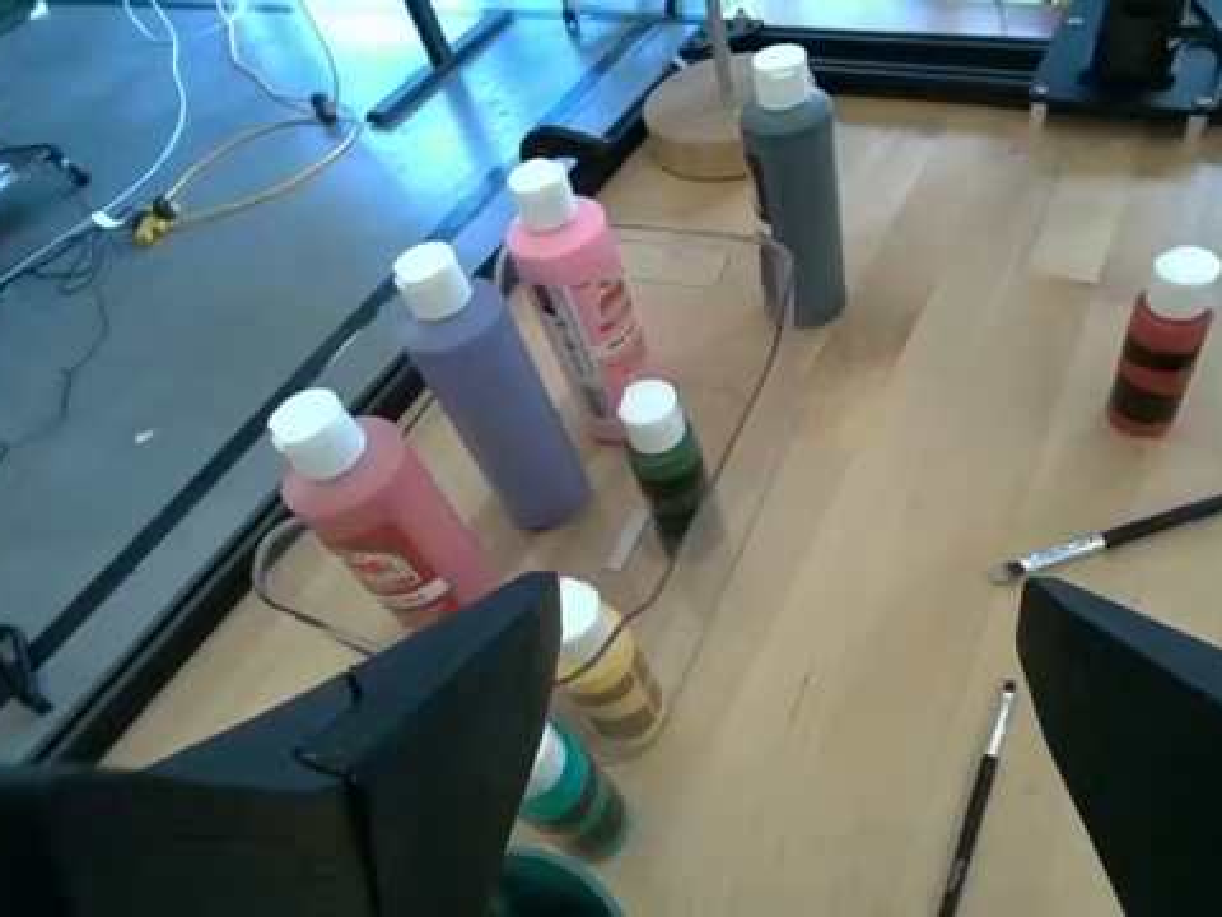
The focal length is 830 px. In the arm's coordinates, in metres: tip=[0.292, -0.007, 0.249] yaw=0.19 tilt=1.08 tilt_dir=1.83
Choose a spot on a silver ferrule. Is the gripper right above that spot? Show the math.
Silver ferrule: pixel (1067, 548)
Going straight down, the gripper lands: below the picture
Gap right in the picture ≈ 0.128 m
Gap up in the picture ≈ 0.171 m
Picture right, in the arm's axes = (cos(yaw), sin(yaw)) = (cos(0.19), sin(0.19)) = (0.982, 0.189)
Picture up, in the arm's axes = (-sin(yaw), cos(yaw)) = (-0.189, 0.982)
Move = gap right × picture right + gap up × picture up = 0.128 × (0.982, 0.189) + 0.171 × (-0.189, 0.982) = (0.093, 0.192) m
Target = tip + move = (0.292, -0.007) + (0.093, 0.192) = (0.385, 0.185) m
Length of the move = √(0.093² + 0.192²) = 0.213 m
Lined up (within 0.02 m)? 0.213 ≥ 0.02, so no
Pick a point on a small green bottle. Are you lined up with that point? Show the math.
Small green bottle: pixel (665, 454)
Going straight down, the gripper lands: below the picture
Gap right in the picture ≈ -0.054 m
Gap up in the picture ≈ 0.190 m
Picture right, in the arm's axes = (cos(yaw), sin(yaw)) = (cos(0.19), sin(0.19)) = (0.982, 0.189)
Picture up, in the arm's axes = (-sin(yaw), cos(yaw)) = (-0.189, 0.982)
Move = gap right × picture right + gap up × picture up = -0.054 × (0.982, 0.189) + 0.190 × (-0.189, 0.982) = (-0.089, 0.176) m
Target = tip + move = (0.292, -0.007) + (-0.089, 0.176) = (0.203, 0.169) m
Length of the move = √((-0.089)² + 0.176²) = 0.197 m
Lined up (within 0.02 m)? 0.197 ≥ 0.02, so no
